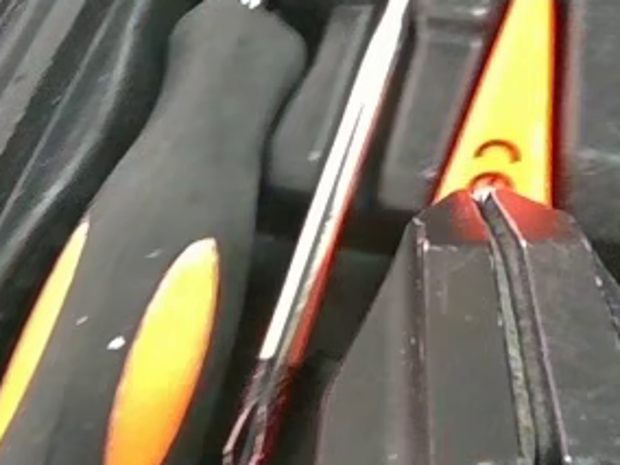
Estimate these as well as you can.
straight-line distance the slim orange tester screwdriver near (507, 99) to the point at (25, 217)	6.3 centimetres
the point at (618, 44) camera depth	11.1 centimetres
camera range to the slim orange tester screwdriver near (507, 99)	11.1 centimetres
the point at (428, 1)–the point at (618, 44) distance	2.7 centimetres
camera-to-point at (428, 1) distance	12.0 centimetres
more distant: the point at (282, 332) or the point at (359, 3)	the point at (359, 3)
